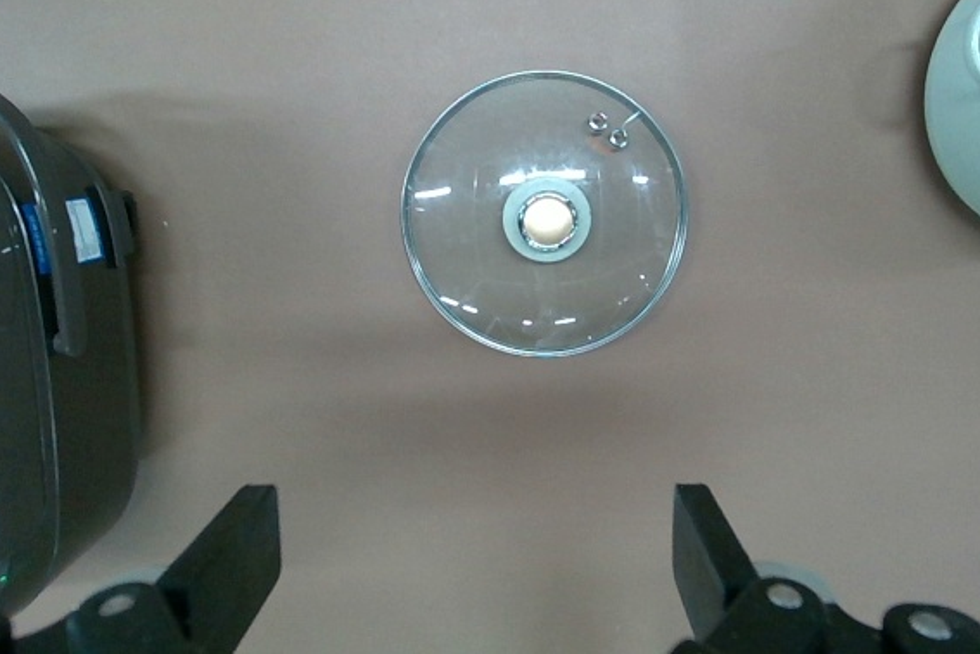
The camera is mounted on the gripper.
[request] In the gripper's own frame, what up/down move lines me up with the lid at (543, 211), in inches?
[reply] 2.2 inches up
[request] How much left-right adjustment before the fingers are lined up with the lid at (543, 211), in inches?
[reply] 1.1 inches to the right
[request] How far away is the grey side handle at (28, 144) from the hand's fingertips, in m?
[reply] 0.417 metres
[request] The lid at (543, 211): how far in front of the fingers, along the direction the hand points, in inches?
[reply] 14.5 inches
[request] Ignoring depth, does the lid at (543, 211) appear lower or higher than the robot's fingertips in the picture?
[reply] higher
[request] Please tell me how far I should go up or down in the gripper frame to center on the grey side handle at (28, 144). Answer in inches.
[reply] 4.1 inches up
